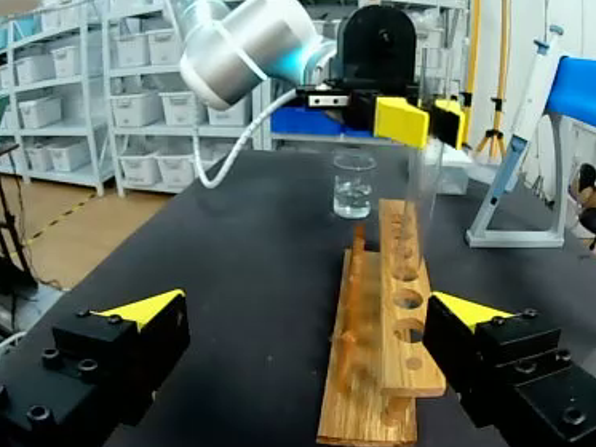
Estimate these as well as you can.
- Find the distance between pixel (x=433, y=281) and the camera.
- Maybe 14.3 in.
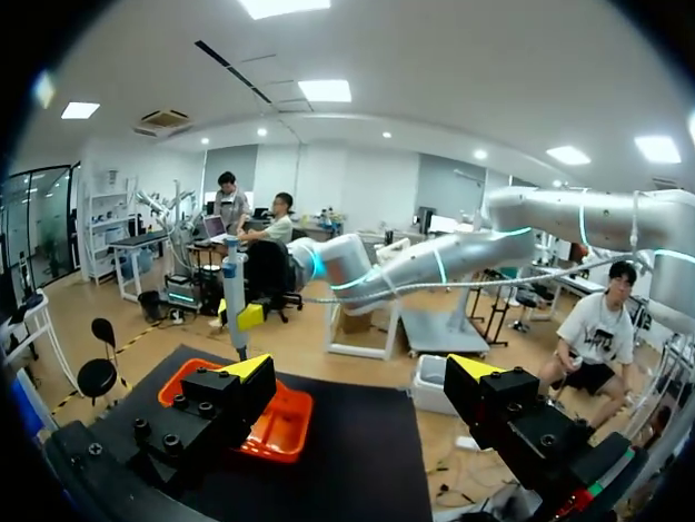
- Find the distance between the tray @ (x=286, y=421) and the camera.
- Maybe 15.7 in.
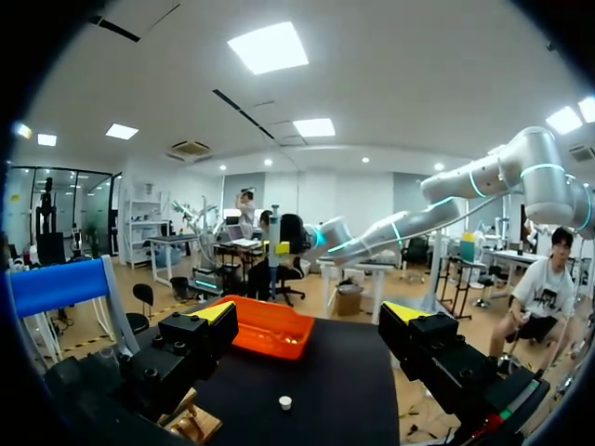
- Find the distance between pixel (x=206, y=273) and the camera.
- Maybe 96.6 in.
